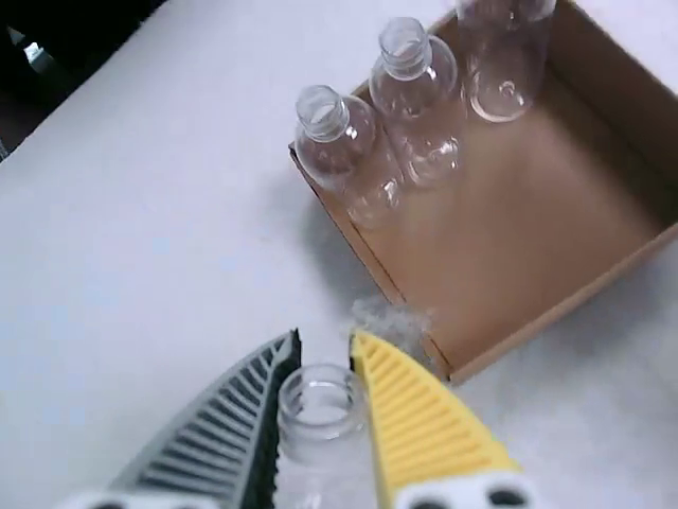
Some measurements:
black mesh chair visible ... no
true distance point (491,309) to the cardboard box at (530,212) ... 6.1 centimeters
